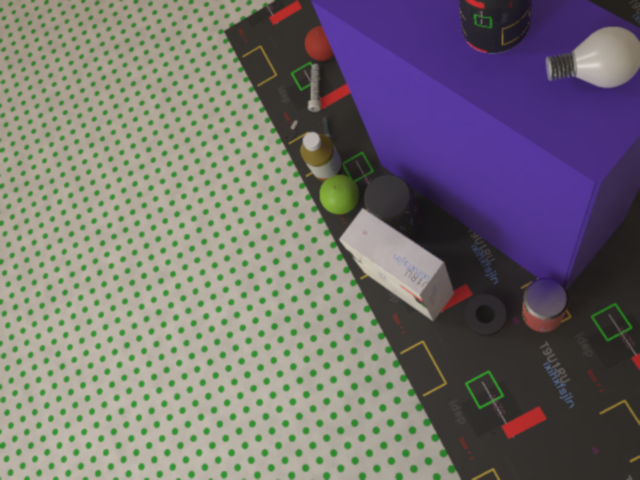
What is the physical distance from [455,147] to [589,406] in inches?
19.83

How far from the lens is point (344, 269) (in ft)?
7.580

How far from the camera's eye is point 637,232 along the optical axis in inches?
47.24

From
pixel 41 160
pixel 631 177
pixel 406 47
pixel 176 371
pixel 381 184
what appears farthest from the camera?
pixel 41 160

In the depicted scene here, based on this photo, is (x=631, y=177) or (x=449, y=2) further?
(x=631, y=177)

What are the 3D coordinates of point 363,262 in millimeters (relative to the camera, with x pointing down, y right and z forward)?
(36, 71, 1157)

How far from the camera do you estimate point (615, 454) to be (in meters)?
1.113

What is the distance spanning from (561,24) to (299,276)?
1.639 metres

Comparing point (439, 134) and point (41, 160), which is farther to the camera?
point (41, 160)

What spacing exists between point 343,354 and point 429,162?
4.055ft

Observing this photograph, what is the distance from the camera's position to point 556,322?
44.23 inches

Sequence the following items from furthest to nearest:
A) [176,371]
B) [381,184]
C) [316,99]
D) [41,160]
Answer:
[41,160] → [176,371] → [316,99] → [381,184]

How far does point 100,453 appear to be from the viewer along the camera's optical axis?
7.662ft

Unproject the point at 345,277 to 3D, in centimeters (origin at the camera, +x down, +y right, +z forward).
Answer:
(12.1, 8.2, 230.2)

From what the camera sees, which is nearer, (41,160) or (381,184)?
(381,184)

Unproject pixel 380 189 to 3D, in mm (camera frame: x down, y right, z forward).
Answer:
(-85, 102, 1199)

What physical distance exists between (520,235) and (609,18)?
38.7 cm

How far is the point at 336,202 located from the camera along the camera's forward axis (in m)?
1.286

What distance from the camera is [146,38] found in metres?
2.780

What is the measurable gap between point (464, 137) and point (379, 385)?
141.2 cm

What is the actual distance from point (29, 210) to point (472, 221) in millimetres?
1997

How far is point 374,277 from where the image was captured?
125.3 cm

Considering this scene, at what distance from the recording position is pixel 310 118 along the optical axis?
141.5 centimetres
